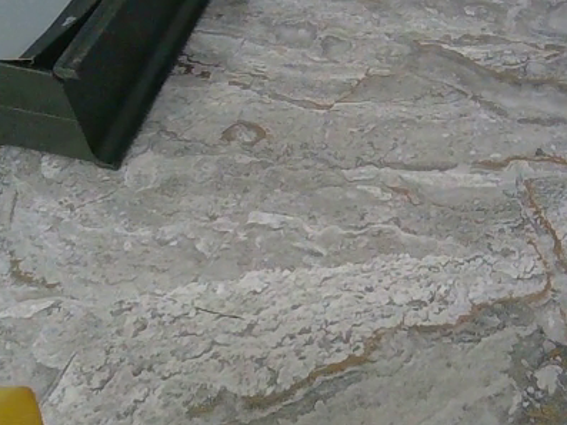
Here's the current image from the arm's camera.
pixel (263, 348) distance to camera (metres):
0.151
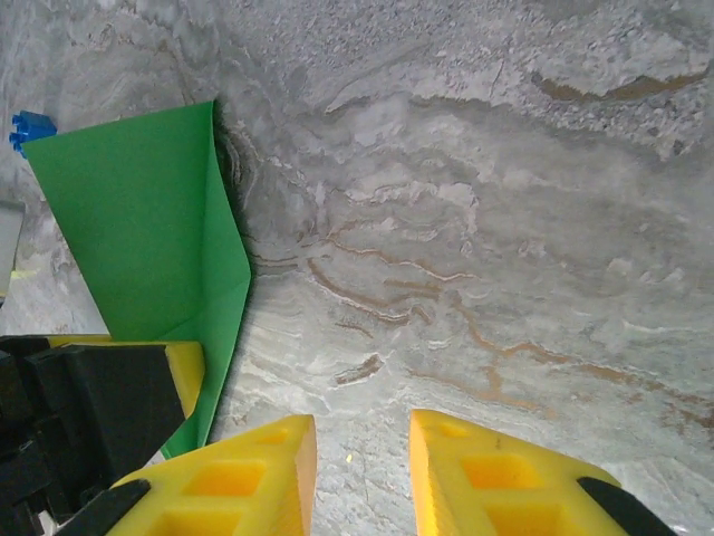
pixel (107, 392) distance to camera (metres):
0.171
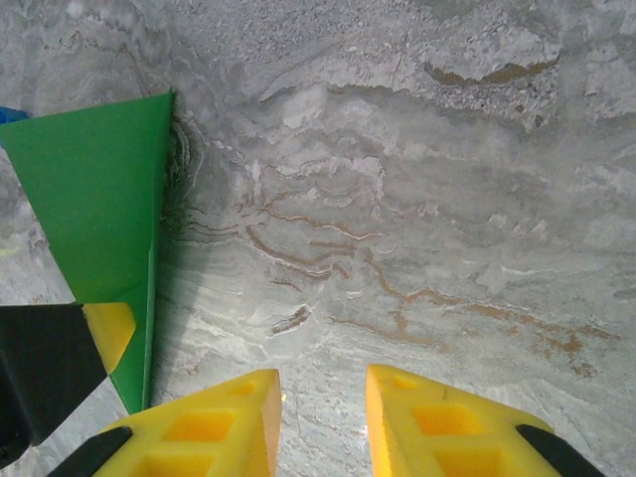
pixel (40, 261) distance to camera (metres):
0.360
